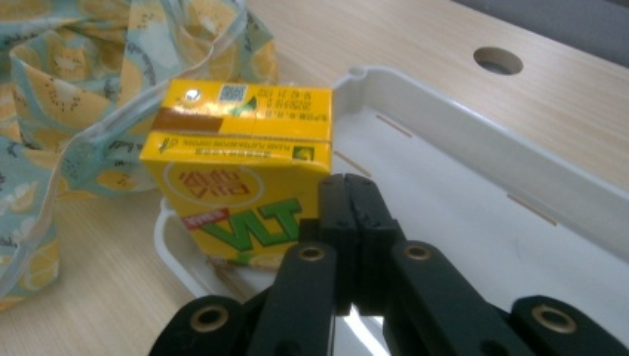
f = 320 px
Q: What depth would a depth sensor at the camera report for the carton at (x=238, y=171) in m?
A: Around 0.109 m.
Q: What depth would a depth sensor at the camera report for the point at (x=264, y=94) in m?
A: Around 0.122 m.
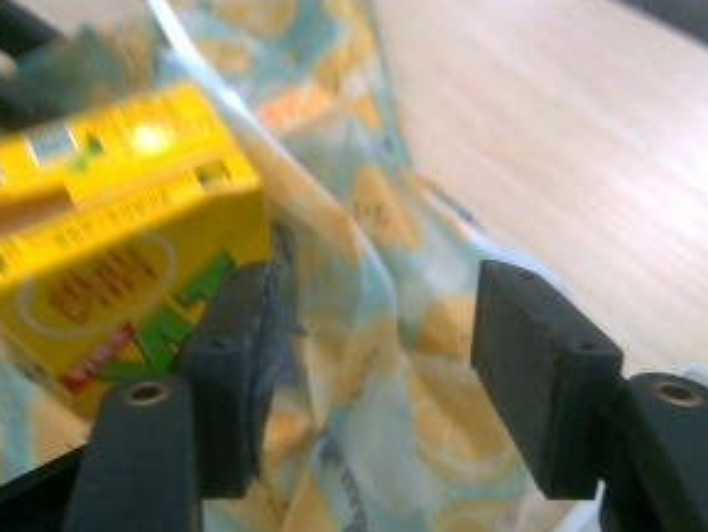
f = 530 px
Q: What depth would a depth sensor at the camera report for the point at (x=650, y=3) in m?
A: Around 1.573 m.
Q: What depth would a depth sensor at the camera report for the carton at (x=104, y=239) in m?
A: Around 0.114 m.
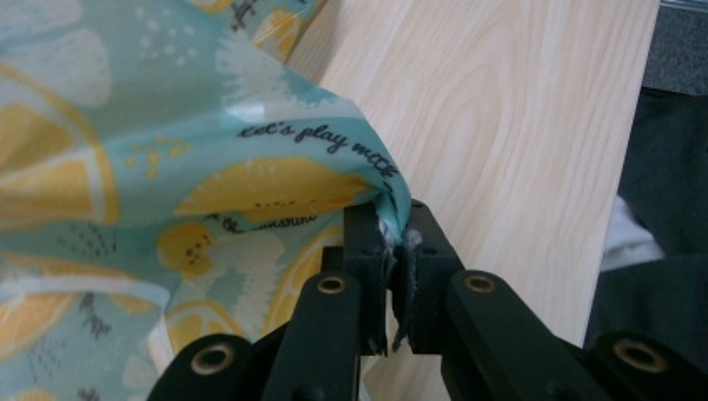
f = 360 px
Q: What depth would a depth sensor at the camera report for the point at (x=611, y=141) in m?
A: Around 0.150 m.
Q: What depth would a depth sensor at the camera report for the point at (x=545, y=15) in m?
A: Around 0.177 m.
